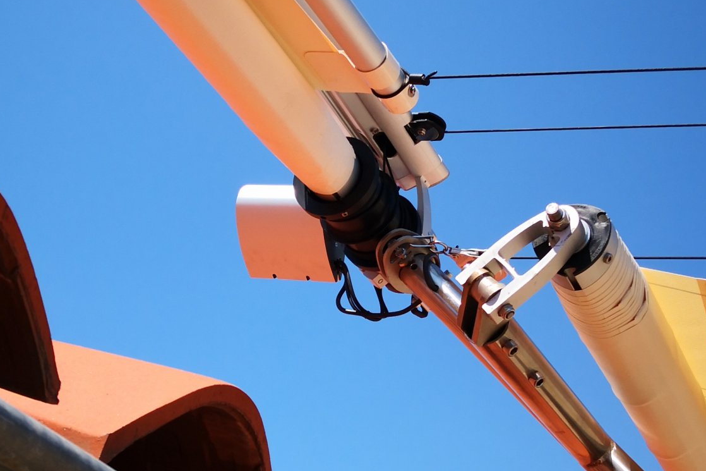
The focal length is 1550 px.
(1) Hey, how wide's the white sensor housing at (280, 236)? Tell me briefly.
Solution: Just about 9 cm.
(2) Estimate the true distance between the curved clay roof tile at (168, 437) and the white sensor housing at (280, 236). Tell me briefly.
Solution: roughly 76 cm
